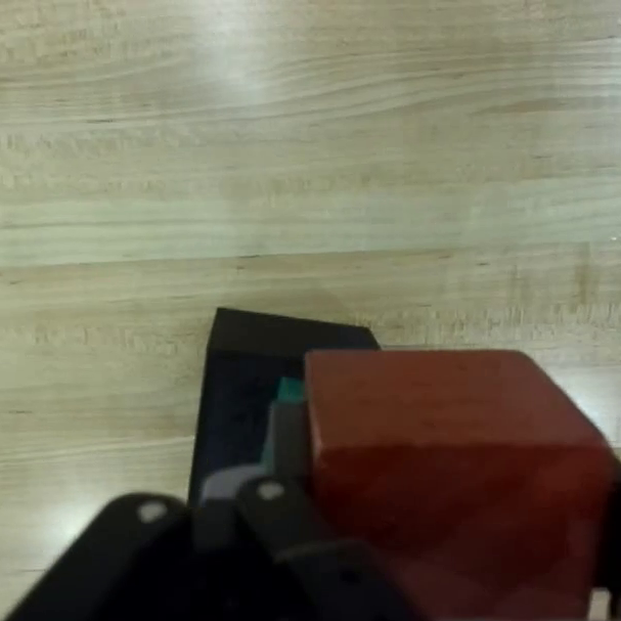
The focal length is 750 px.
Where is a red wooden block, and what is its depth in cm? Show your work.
Location: (463, 474)
Edges: (313, 485), (612, 485)
Span in pixels = 612 - 313 = 299 px
Actual span ~ 5.2 cm
Depth = focal length * actual span / span in pixels = 750 * 5.2 / 299 = 13.0 cm
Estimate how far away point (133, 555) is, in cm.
10.4
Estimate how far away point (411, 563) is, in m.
0.134
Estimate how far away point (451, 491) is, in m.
0.129
